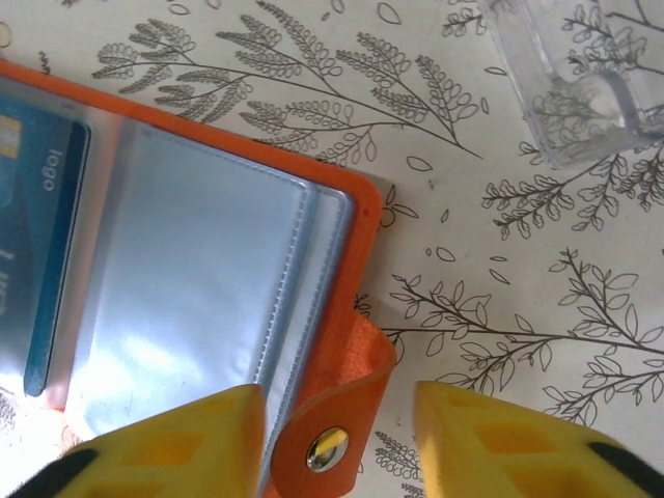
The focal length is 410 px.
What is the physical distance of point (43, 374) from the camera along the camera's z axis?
126 mm

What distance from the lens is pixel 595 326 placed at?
9.6 cm

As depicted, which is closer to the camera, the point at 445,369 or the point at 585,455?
the point at 585,455

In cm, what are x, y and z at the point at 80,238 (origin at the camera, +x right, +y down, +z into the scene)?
(-7.2, -0.3, 11.4)

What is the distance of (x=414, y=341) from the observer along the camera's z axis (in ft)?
0.351

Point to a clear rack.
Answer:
(581, 84)

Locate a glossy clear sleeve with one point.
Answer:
(209, 281)

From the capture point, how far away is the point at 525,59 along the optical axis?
9.3 cm

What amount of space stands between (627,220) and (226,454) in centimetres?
9.7

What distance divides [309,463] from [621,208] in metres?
0.093

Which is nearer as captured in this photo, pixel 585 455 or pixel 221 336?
pixel 585 455

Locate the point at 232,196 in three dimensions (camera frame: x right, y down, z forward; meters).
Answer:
(-0.025, -0.013, 0.099)

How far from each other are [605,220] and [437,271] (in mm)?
40

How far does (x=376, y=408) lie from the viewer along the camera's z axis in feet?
0.327

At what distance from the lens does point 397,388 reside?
110mm

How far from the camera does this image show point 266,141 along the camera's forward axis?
0.109 meters

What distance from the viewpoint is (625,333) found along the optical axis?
0.095 m

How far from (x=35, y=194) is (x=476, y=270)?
12.3 cm

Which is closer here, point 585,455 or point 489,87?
point 585,455
